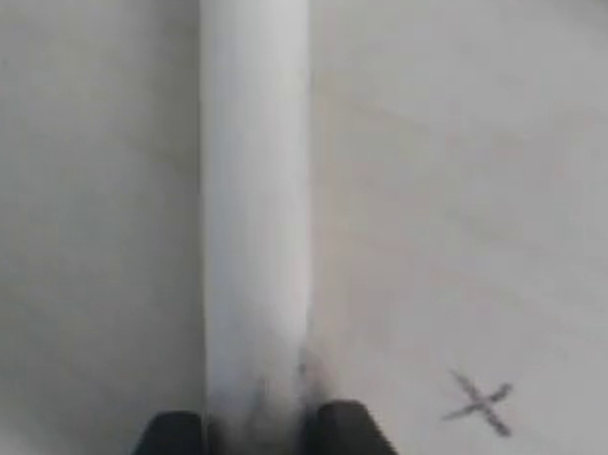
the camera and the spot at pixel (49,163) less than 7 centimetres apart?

no

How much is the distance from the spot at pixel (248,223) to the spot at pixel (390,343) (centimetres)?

roughly 2.5 centimetres

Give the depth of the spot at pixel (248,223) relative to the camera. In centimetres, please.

It's about 11.2 centimetres away.

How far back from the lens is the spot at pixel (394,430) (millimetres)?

121 millimetres from the camera.

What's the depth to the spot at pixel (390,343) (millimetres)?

121 millimetres from the camera.

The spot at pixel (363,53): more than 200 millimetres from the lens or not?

no

